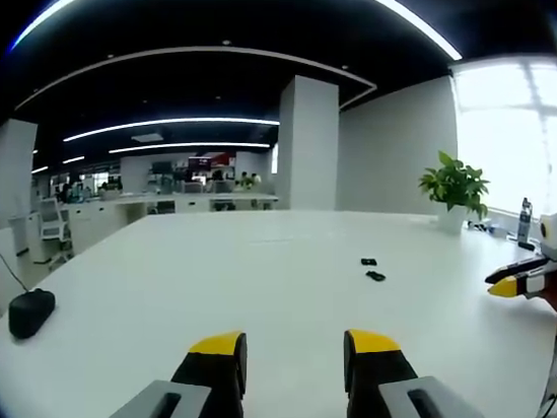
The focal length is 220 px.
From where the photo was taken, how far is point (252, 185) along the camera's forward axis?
4.385 metres

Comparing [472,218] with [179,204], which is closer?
[472,218]

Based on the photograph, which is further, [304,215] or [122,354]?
[304,215]

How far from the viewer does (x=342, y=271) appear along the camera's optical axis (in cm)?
30.8

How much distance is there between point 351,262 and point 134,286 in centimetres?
33.9

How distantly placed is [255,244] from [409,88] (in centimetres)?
343.1

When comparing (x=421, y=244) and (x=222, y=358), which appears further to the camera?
(x=421, y=244)

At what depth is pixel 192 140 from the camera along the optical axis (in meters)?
5.184

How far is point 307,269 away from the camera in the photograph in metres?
0.315

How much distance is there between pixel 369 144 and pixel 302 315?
12.437 ft

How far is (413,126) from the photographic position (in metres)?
2.460

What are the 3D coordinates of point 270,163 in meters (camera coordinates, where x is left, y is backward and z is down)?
(0.223, -5.745, -1.226)

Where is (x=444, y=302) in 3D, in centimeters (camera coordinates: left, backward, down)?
(-21.0, -19.0, 11.2)

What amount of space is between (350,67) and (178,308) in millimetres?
3475

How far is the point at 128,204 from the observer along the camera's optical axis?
205.3 centimetres

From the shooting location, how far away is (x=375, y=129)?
10.666 ft

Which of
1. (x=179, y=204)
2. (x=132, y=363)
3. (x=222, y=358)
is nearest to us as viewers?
(x=222, y=358)

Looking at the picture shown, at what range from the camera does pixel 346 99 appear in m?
3.549

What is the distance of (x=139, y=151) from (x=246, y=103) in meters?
3.219

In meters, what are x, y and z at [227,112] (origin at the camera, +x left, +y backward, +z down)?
(1.123, -4.323, -2.156)

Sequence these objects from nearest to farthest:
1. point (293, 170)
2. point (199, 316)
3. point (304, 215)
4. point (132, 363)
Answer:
point (132, 363) < point (199, 316) < point (304, 215) < point (293, 170)

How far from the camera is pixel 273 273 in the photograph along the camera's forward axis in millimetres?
295

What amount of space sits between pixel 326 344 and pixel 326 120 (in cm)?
320.3
